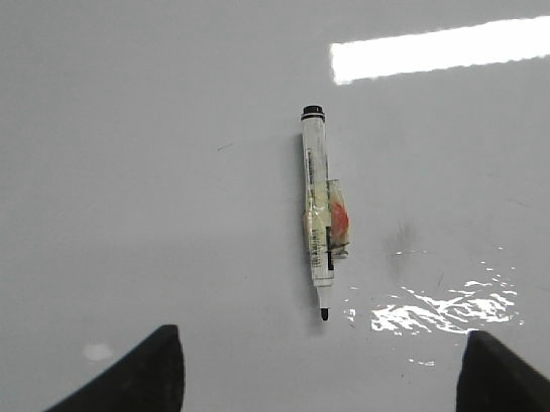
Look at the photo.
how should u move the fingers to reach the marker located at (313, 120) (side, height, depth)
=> 0.1 in to the left, 0.9 in up, 8.7 in forward
